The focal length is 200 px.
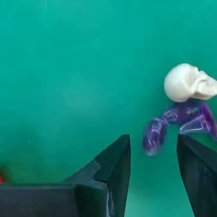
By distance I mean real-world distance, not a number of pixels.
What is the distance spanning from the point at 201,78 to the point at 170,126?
0.03 m

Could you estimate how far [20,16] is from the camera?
13.8 cm

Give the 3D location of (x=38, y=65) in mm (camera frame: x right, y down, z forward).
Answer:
(-45, -28, 134)

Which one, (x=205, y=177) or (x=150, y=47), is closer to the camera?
(x=205, y=177)

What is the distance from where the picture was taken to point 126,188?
3.48 inches

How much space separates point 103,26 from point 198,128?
0.285 feet

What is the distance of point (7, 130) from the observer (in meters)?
0.14

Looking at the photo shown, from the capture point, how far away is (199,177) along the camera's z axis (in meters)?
0.07

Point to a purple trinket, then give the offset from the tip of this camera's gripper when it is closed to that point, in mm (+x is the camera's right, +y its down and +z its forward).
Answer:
(178, 117), offset (17, -14, 6)

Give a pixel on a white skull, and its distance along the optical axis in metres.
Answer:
(191, 84), 0.103 metres

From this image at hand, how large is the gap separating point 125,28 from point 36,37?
59 mm

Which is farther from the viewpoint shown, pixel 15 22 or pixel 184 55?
pixel 15 22

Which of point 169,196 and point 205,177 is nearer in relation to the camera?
point 205,177

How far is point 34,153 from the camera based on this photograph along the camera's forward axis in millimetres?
131

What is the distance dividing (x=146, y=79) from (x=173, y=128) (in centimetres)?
3.5

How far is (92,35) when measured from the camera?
12.8 centimetres

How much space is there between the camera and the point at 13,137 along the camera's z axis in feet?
0.44

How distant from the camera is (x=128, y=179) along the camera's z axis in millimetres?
93

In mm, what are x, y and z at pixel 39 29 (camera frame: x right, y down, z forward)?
(-44, -52, 135)
